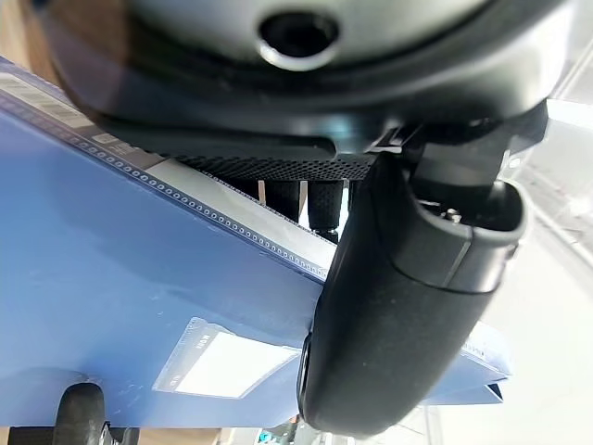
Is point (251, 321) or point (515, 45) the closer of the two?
point (515, 45)

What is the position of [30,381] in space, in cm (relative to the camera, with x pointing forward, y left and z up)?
(13.6, 13.8, -7.3)

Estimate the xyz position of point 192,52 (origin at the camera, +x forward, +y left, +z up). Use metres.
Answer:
(0.048, 0.020, 0.031)

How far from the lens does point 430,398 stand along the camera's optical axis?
0.132 meters

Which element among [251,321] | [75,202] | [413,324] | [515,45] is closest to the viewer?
[515,45]

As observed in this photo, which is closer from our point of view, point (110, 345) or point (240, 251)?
point (240, 251)

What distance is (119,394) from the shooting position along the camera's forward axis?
156 millimetres

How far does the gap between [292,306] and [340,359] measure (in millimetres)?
38

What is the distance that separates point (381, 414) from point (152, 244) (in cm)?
8.9

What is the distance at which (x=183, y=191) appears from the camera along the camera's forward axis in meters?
0.086

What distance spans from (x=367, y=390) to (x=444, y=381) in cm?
6.7

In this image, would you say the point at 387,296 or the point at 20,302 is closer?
the point at 387,296

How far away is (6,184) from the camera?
0.079 metres

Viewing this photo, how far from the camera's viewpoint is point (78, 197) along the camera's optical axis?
0.274ft

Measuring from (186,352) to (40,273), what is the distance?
2.69 inches

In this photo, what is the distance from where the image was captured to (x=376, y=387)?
0.075 metres

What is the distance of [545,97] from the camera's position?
5.2 centimetres

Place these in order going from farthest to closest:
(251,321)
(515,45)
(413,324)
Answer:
(251,321), (413,324), (515,45)

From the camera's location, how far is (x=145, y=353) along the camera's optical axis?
0.446 ft

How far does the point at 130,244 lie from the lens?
0.095 m

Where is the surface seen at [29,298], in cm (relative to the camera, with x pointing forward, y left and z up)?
(10.7, 10.9, -2.6)

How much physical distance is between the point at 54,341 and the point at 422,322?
15.4 centimetres

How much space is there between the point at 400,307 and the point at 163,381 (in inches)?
6.07
